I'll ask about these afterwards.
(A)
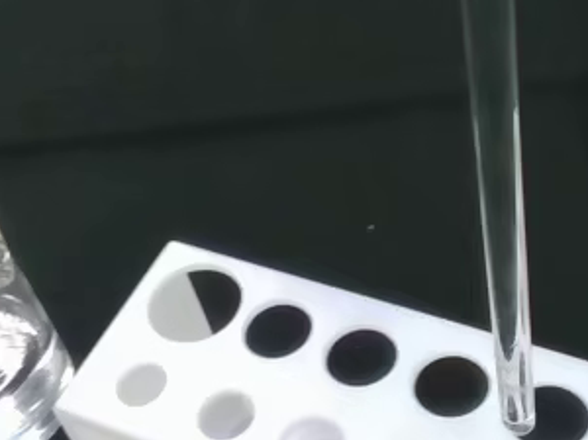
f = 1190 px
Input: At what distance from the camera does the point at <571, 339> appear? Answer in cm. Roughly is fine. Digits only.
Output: 46
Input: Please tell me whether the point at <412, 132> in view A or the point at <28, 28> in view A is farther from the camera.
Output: point at <28, 28> in view A
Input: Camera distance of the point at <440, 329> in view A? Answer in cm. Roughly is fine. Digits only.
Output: 36
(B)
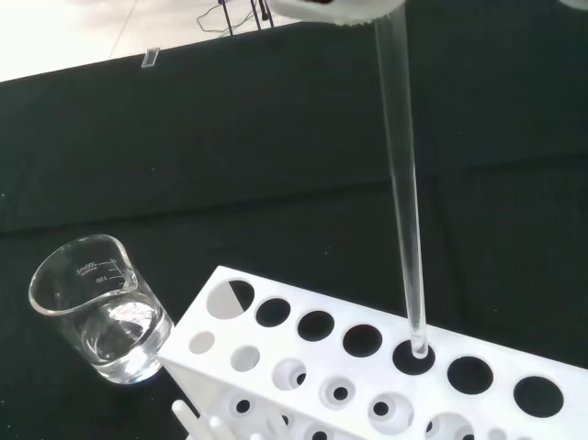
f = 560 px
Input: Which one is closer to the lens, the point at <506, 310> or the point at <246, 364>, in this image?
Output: point at <246, 364>
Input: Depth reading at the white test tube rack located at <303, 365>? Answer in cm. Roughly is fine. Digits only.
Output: 31
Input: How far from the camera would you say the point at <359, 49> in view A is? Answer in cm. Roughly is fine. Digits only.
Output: 59
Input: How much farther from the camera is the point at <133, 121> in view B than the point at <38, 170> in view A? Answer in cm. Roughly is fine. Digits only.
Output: 11
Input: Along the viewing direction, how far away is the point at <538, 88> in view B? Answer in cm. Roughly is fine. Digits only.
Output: 56
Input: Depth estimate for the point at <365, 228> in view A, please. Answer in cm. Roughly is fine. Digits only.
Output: 51
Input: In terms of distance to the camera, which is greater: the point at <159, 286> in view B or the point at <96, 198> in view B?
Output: point at <96, 198> in view B
